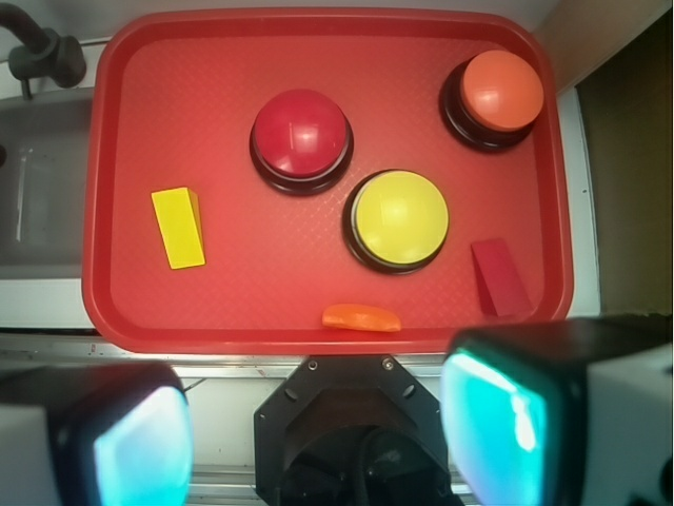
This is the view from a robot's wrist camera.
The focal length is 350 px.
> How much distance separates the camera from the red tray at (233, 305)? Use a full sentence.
Measured from the camera, the red tray at (233, 305) is 31.3 cm away.
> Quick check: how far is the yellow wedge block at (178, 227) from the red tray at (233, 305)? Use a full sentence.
A straight line from the yellow wedge block at (178, 227) to the red tray at (233, 305) would be 8.4 cm long.
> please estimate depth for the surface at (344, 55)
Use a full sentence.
The distance between the lens and the surface at (344, 55) is 33.5 cm.
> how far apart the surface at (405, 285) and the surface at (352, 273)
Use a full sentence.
As the crow flies, the surface at (405, 285) to the surface at (352, 273) is 5.0 cm.
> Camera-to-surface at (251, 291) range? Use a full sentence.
The surface at (251, 291) has a depth from the camera of 31.4 cm.
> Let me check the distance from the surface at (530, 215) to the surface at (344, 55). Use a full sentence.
A straight line from the surface at (530, 215) to the surface at (344, 55) would be 23.8 cm long.
